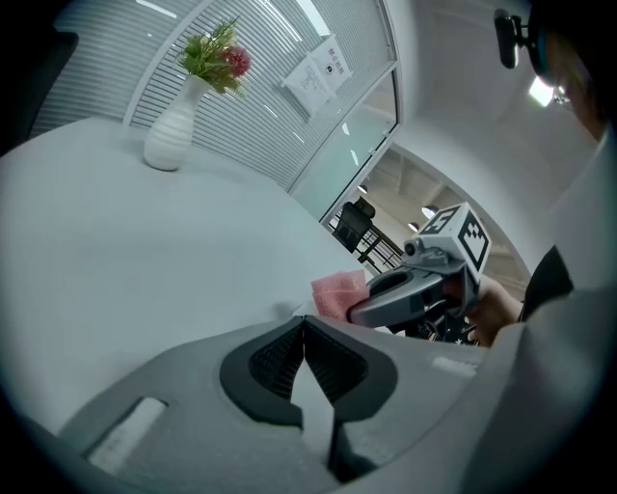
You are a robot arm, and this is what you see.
Q1. What's the range from the camera to the spot at (262,292), in metres? A rough figure will do. Just the number.
A1. 0.2

Q2. What is the depth value of the spot at (394,167), in metres? A rough figure will do. Just the number.
A2. 3.6

Q3. Find the depth of the spot at (377,218). Give it in metres. A rough figure will do. Just the number.
A3. 4.7

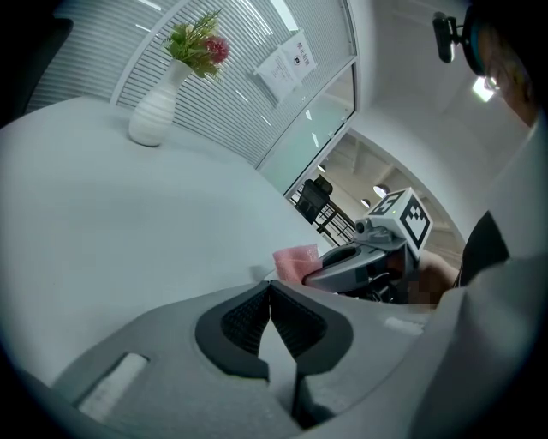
Q4. What's the range from the camera to the spot at (269,107), in metres? A rough figure will do. Just the number.
A4. 0.8

Q5. What is the depth value of the spot at (354,206), in metres? A rough figure will do. Just the number.
A5. 4.3

Q6. Find the depth of the spot at (286,201). Give it in metres. A rough figure will do. Just the number.
A6. 0.7

